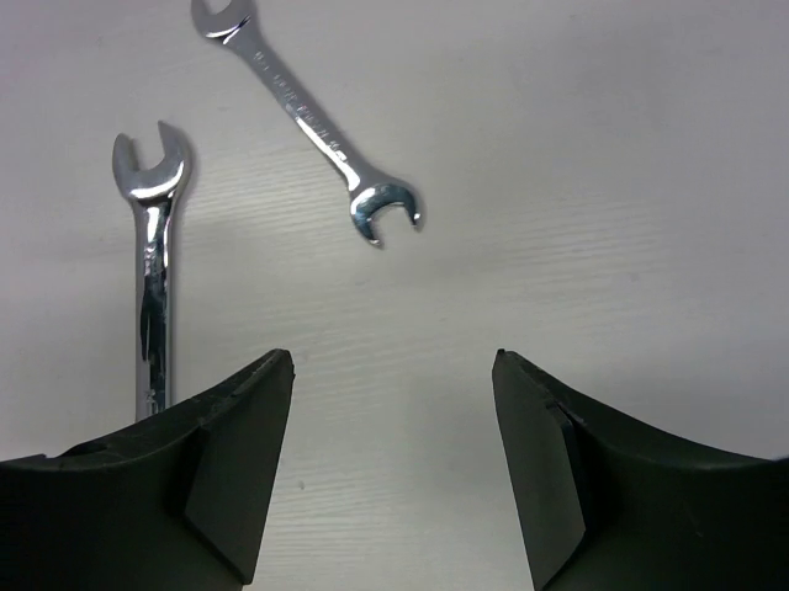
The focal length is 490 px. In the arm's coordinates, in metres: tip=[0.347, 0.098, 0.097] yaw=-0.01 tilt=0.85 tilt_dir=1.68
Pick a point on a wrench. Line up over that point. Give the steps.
Wrench: pixel (374, 190)
Where the gripper would land: (420, 333)
Offset right in the picture ≈ -0.022 m
Offset up in the picture ≈ 0.071 m
Picture right, in the arm's axes = (cos(yaw), sin(yaw)) = (cos(-0.01), sin(-0.01)) = (1.000, -0.010)
Picture up, in the arm's axes = (-sin(yaw), cos(yaw)) = (0.010, 1.000)
Move = offset right * picture right + offset up * picture up = -0.022 * (1.000, -0.010) + 0.071 * (0.010, 1.000) = (-0.021, 0.071) m
Goal = tip + move = (0.347, 0.098) + (-0.021, 0.071) = (0.326, 0.169) m
Length of the move = sqrt((-0.021)^2 + 0.071^2) = 0.074 m
Lined up to begin with (within 0.02 m)? 0.074 >= 0.02, so no
